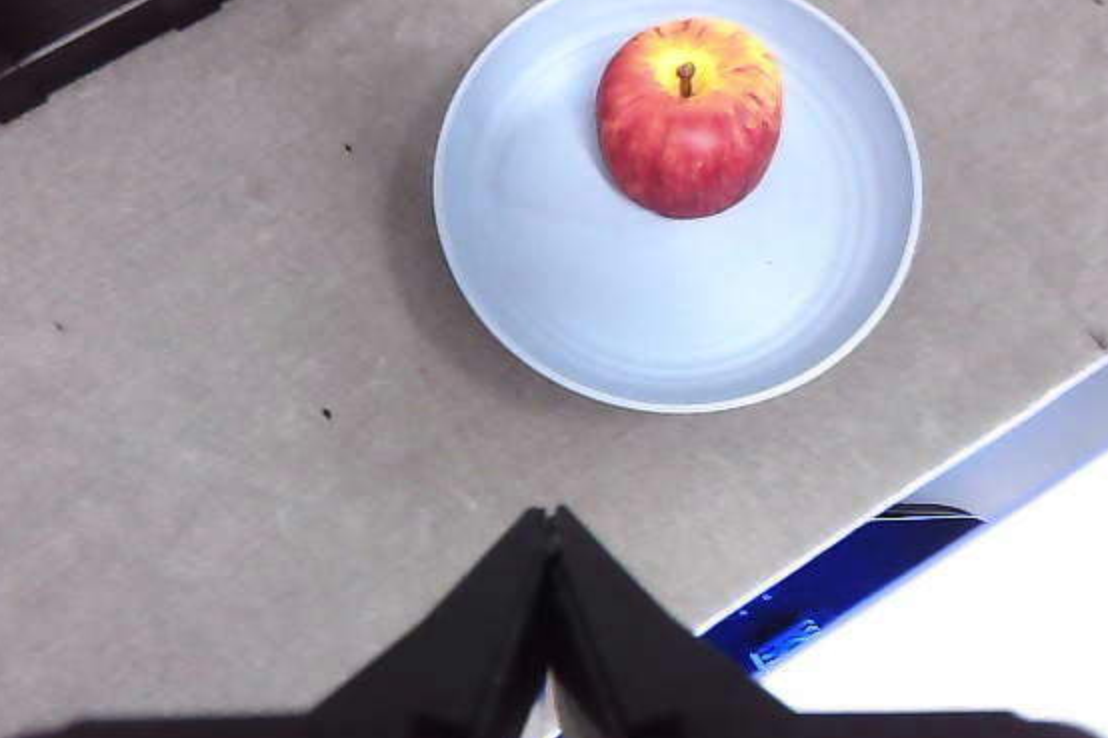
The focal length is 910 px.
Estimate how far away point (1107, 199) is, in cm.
38.6
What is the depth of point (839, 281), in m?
0.376
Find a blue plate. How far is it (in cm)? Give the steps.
Location: (573, 255)
Edge pixels: (433, 190), (921, 190)
Size in pixels = 921 - 433 = 488 px
True size ~ 19.9 cm
Depth = focal length * true size / size in pixels = 910 * 19.9 / 488 = 37.1 cm
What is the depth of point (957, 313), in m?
0.376
